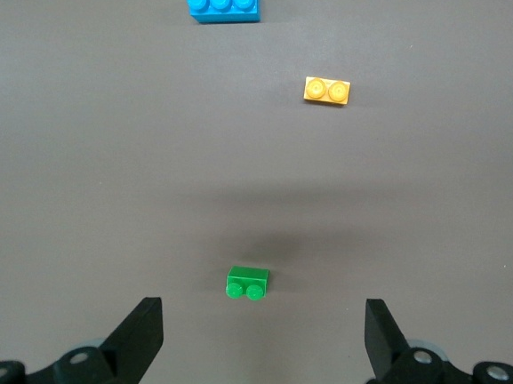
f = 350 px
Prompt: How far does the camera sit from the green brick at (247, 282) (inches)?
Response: Somewhere near 21.5 inches.

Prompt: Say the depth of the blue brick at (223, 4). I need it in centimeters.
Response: It's 46.2 centimeters away.

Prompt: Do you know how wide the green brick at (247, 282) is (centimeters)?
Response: I'd put it at 6.3 centimeters.

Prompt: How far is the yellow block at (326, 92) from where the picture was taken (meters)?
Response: 0.483 meters.

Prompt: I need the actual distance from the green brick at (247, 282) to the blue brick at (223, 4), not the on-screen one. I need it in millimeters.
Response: Best guess: 409 millimeters.

